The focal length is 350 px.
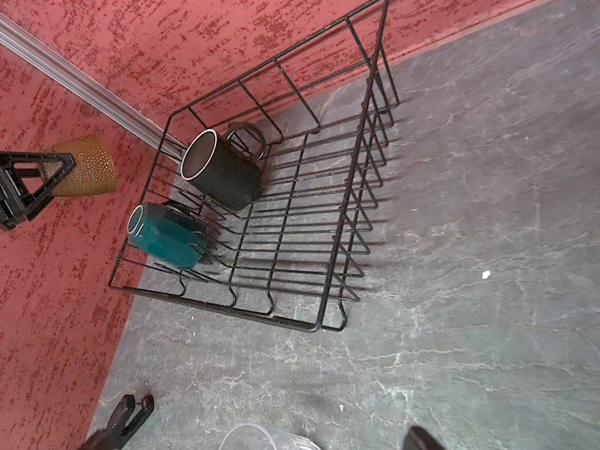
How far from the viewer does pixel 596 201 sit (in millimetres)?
318

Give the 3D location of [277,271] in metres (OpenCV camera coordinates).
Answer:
(-0.033, 0.059, 0.469)

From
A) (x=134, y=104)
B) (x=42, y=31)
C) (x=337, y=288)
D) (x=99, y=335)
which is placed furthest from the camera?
(x=134, y=104)

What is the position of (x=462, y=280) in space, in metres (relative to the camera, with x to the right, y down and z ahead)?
(0.148, 0.050, 0.350)

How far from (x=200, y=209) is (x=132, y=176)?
27.1 centimetres

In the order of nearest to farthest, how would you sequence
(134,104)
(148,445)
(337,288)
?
(337,288), (148,445), (134,104)

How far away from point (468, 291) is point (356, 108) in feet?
0.962

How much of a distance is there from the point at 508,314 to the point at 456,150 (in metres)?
0.172

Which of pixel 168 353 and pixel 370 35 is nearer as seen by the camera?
pixel 370 35

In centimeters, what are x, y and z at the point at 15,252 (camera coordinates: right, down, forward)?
(-55.0, 4.9, 60.8)

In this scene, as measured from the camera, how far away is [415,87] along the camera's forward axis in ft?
1.584

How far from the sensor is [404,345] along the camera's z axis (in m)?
0.354

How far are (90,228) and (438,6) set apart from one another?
719 mm

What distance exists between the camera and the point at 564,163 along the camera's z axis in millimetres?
343

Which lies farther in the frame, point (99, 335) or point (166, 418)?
point (99, 335)

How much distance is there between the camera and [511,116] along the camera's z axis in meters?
0.390

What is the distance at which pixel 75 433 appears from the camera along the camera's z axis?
0.662 m

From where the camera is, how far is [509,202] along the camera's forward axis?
14.00 inches

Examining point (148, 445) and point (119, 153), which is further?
point (119, 153)

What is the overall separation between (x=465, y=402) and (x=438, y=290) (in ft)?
0.309

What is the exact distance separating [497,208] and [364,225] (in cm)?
13.5

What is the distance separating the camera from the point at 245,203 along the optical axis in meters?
0.548

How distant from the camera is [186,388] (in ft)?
1.676
